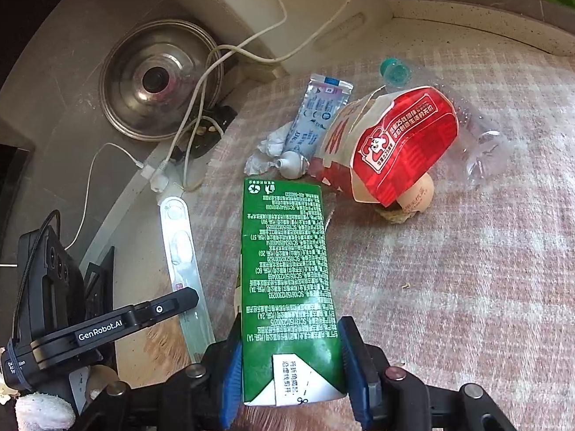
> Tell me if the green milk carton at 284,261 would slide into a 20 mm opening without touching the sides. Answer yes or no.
No
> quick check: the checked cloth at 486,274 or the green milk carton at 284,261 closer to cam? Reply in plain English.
The green milk carton is in front.
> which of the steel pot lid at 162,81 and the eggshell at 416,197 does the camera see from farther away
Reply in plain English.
The steel pot lid sits farther back.
